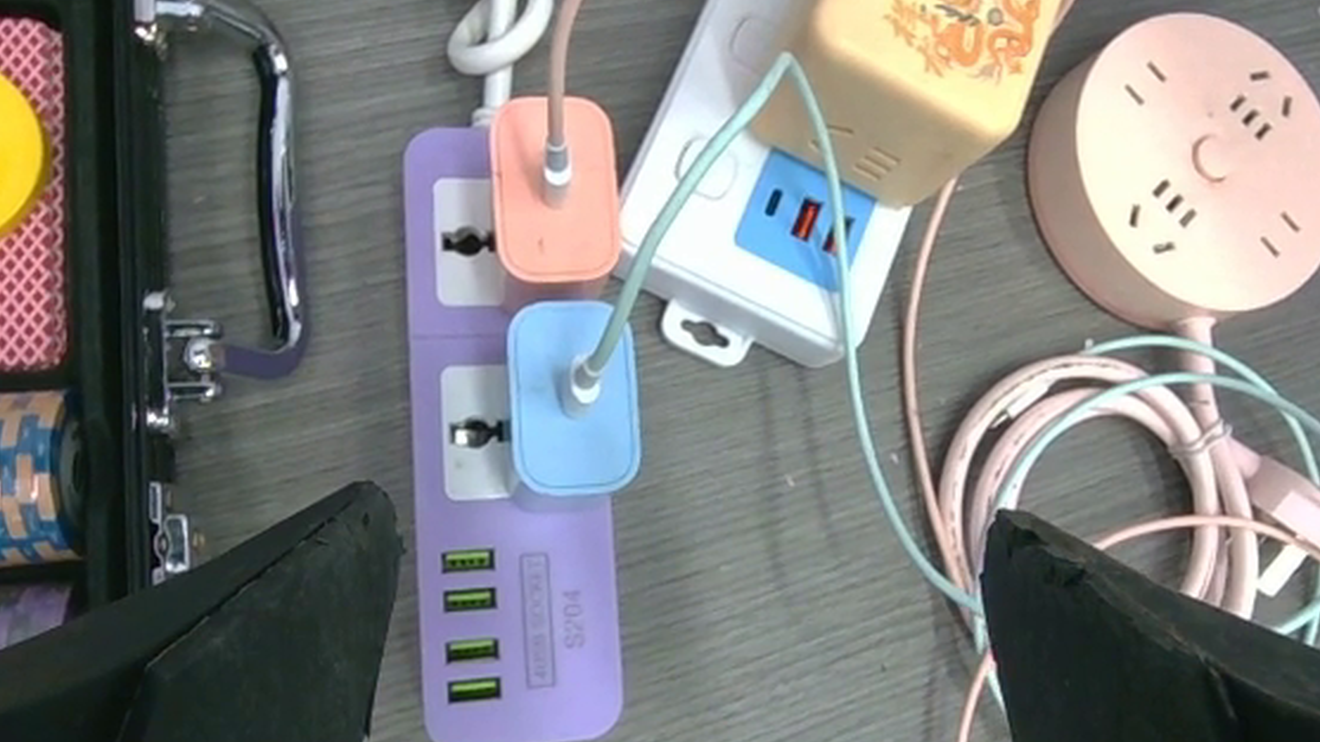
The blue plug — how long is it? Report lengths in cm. 4.5 cm
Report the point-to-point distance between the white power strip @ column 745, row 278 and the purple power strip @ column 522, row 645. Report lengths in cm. 11.3 cm
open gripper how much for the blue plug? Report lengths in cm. 2.7 cm
